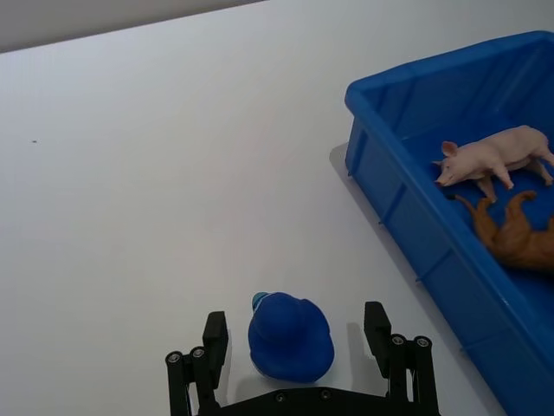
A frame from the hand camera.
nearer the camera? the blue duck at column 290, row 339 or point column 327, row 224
blue duck at column 290, row 339
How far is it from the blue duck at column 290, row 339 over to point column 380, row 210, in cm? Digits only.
11.8
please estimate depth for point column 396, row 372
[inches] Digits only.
5.8
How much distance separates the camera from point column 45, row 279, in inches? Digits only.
8.3
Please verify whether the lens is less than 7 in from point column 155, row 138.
No
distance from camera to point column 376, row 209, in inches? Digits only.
9.7
